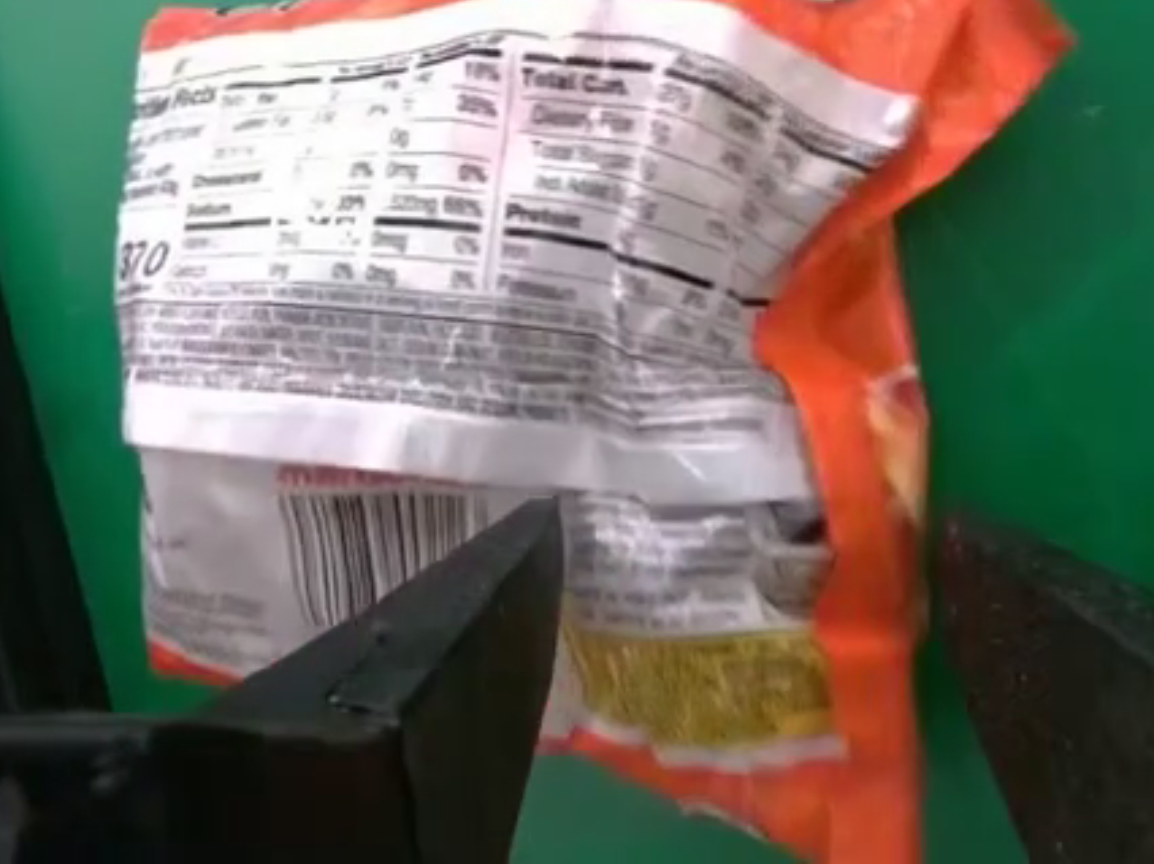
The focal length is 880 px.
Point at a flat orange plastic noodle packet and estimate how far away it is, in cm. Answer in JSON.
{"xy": [583, 326], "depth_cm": 10.3}
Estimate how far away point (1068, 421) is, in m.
0.111
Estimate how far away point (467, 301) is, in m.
0.103
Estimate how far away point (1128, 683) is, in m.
0.067
